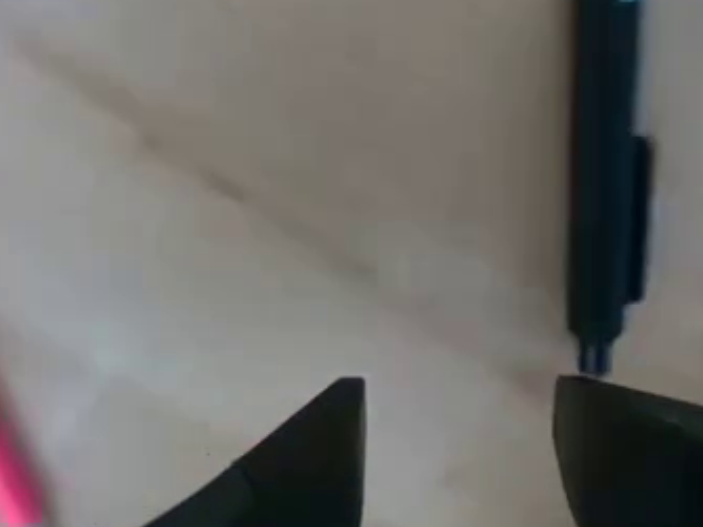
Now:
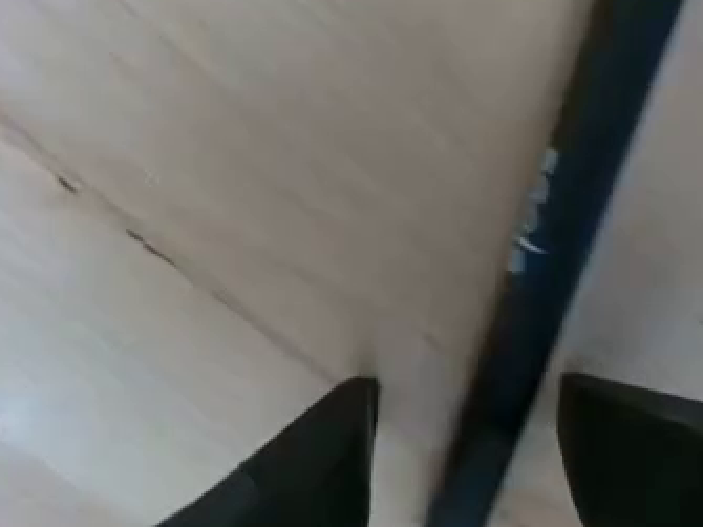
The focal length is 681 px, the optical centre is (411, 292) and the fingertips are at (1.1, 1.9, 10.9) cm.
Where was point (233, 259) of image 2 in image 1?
[299, 195]
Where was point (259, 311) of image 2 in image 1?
[325, 240]
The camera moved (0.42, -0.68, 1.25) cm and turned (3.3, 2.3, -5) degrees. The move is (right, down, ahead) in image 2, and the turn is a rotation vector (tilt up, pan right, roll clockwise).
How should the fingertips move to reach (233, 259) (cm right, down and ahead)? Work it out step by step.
Same point in image 1: (299, 195)
Lens distortion: small
Corrected for the turn = (299, 195) rotated by (-3.3, -2.3, 5) degrees = (279, 224)
Shift in x = 279 − 233 = 46 px
Pixels from centre = 279 − 411 = -132 px
Depth = (focal length × move right − pixels from centre × move ahead) ÷ shift = (681 × 0.42 − (-132) × 1.25) ÷ 46 = (286.02 − (-165)) ÷ 46 = 451.02 ÷ 46 = 9.8 cm
Right of the camera = (x − centre x) × depth ÷ focal length = (233 − 411) × 9.8 ÷ 681 = -2.6 cm
Down from the camera = (y − centre y) × depth ÷ focal length = (259 − 292) × 9.8 ÷ 681 = -0.5 cm
From the fingertips = (right, down, depth) − fingertips = (-2.6, -0.5, 9.8) − (1.1, 1.9, 10.9) = (-3.7, -2.4, -1.1) cm
Between the fingers? no
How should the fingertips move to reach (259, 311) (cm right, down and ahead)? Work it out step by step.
Same point in image 1: (325, 240)
Lens distortion: small
Corrected for the turn = (325, 240) rotated by (-3.3, -2.3, 5) degrees = (301, 271)
Shift in x = 301 − 259 = 42 px
Pixels from centre = 301 − 411 = -110 px
Depth = (focal length × move right − pixels from centre × move ahead) ÷ shift = (681 × 0.42 − (-110) × 1.25) ÷ 42 = (286.02 − (-137.5)) ÷ 42 = 423.52 ÷ 42 = 10.1 cm
Right of the camera = (x − centre x) × depth ÷ focal length = (259 − 411) × 10.1 ÷ 681 = -2.3 cm
Down from the camera = (y − centre y) × depth ÷ focal length = (311 − 292) × 10.1 ÷ 681 = 0.3 cm
From the fingertips = (right, down, depth) − fingertips = (-2.3, 0.3, 10.1) − (1.1, 1.9, 10.9) = (-3.4, -1.6, -0.8) cm
Between the fingers? maybe
